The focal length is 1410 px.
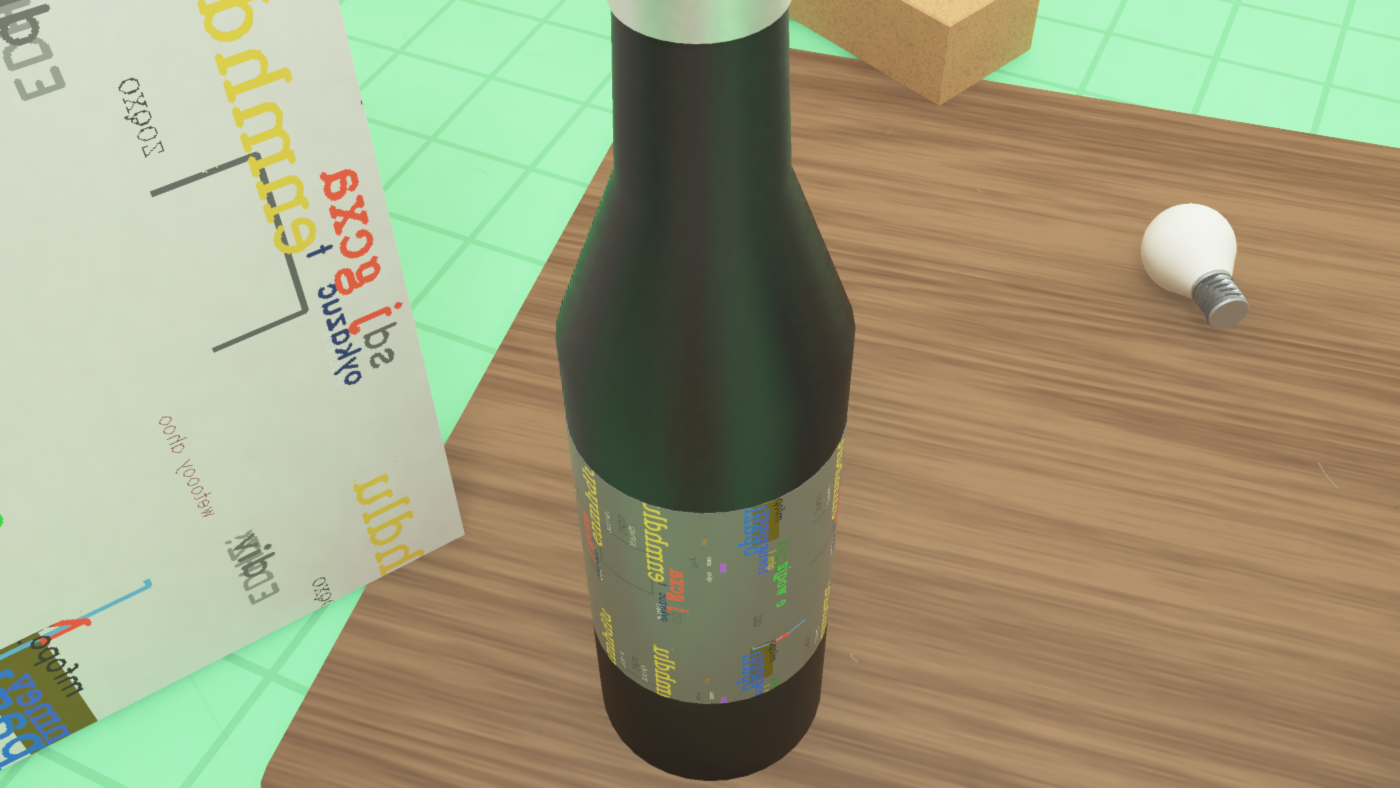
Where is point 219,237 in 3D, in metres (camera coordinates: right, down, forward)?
(-0.103, -0.034, 0.302)

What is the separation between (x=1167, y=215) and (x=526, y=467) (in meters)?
0.23

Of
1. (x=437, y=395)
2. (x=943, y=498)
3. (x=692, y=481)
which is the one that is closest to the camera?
(x=692, y=481)

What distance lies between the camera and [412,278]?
496 mm

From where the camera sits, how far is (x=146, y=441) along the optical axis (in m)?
0.33

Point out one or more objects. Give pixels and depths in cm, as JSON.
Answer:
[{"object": "bulb", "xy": [1196, 261], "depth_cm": 45.9}]

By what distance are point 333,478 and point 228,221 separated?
0.09m

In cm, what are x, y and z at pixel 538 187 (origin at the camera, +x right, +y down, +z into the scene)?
(-6.1, -7.7, 52.8)

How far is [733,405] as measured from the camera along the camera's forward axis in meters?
0.26

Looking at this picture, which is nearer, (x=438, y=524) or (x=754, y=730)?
(x=754, y=730)

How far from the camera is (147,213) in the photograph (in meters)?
0.29

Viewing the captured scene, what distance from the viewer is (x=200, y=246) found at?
301mm

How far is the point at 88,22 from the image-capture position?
0.26 metres

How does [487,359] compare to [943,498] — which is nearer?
[943,498]

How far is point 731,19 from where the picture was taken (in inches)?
8.38

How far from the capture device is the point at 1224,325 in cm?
45.7

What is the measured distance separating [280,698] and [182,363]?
0.11m

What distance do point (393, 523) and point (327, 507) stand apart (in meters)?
0.03
